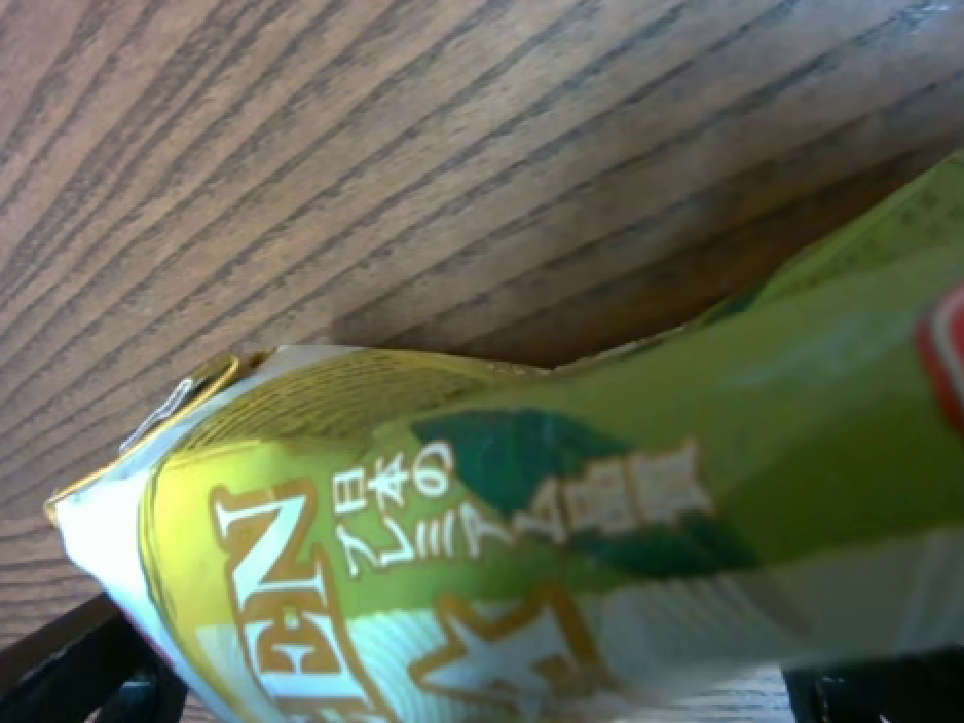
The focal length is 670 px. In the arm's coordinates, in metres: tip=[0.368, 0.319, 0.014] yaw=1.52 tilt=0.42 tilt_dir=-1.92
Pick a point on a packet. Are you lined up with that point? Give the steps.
Packet: at (399, 535)
Going straight down, the gripper lands at: (541, 514)
Offset right in the picture ≈ 0.004 m
Offset up in the picture ≈ 0.027 m (as if seen from straight overhead; perspective puts the point's pixel below the landing spot)
Picture right, in the arm's axes = (cos(yaw), sin(yaw)) = (cos(1.52), sin(1.52)) = (0.051, 0.999)
Picture up, in the arm's axes = (-sin(yaw), cos(yaw)) = (-0.999, 0.051)
Move = offset right × picture right + offset up × picture up = 0.004 × (0.051, 0.999) + 0.027 × (-0.999, 0.051) = (-0.027, 0.005) m
New position = tip + move = (0.368, 0.319) + (-0.027, 0.005) = (0.341, 0.324) m
Distance to move = √((-0.027)² + 0.005²) = 0.027 m
Lined up (within 0.02 m)? 0.027 ≥ 0.02, so no
